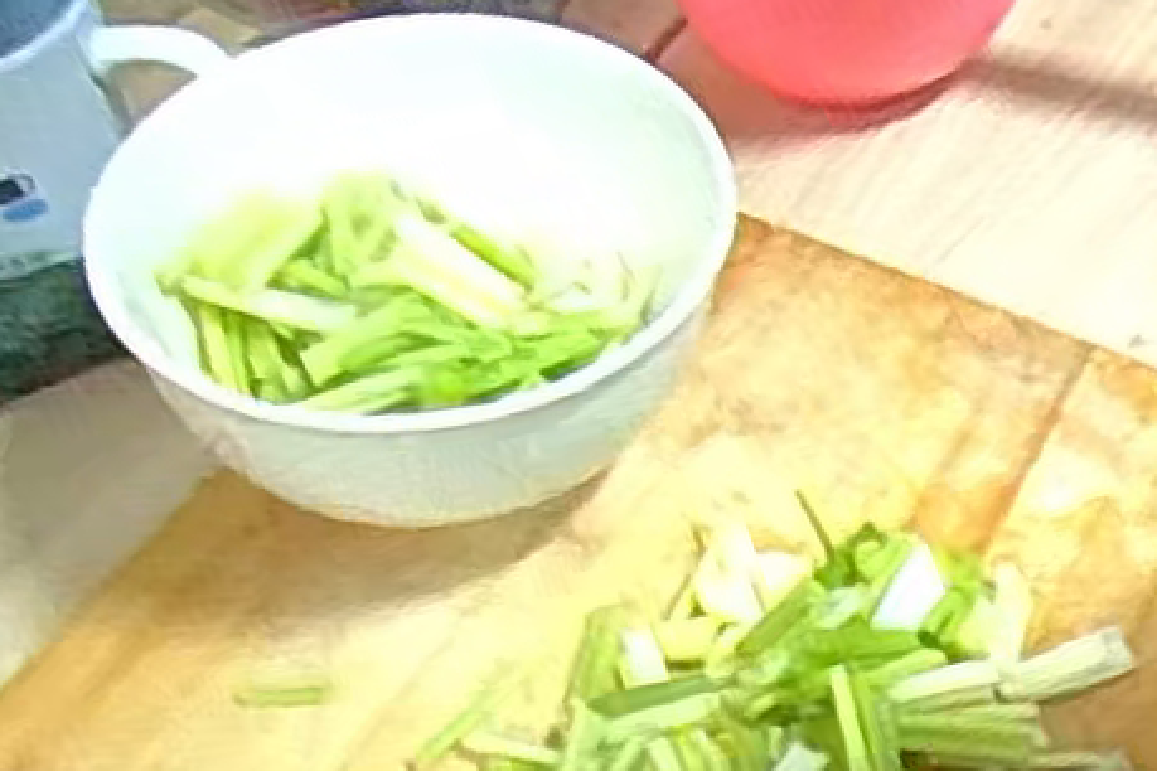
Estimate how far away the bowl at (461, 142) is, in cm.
42.8
